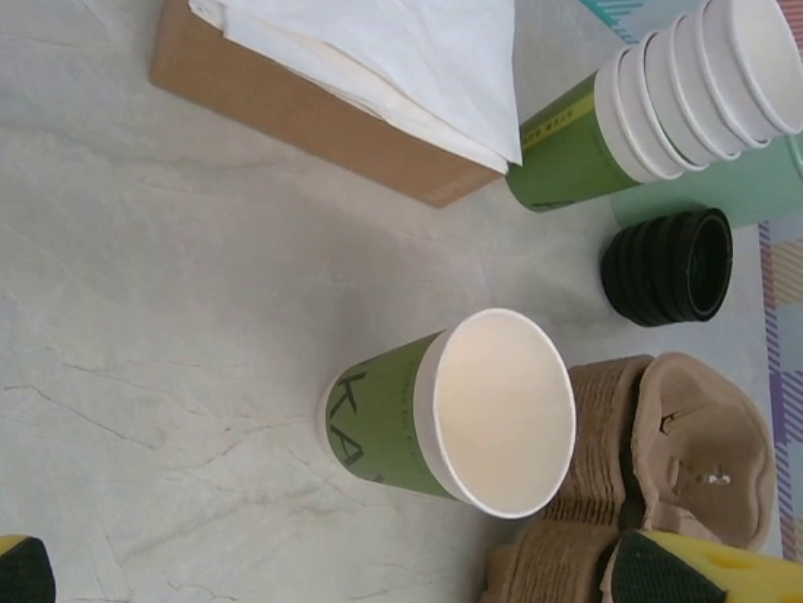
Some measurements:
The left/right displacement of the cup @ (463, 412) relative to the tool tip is 7.2 centimeters right.
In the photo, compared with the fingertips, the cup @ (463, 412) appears higher.
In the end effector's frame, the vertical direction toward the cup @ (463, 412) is down.
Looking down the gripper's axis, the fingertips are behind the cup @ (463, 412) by 19.0 centimeters.
